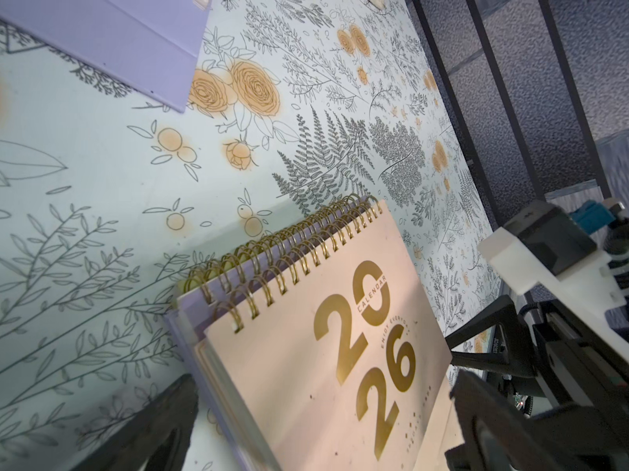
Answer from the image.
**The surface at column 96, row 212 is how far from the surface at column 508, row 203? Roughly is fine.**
about 0.70 m

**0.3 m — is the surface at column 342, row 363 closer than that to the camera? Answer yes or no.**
yes

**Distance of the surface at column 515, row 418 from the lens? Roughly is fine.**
about 0.07 m

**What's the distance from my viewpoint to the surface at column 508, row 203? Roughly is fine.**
about 0.58 m

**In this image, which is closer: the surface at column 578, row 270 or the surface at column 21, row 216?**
the surface at column 21, row 216

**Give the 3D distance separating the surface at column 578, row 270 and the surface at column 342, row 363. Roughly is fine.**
about 0.13 m

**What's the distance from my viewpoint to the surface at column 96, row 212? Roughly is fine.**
about 0.12 m

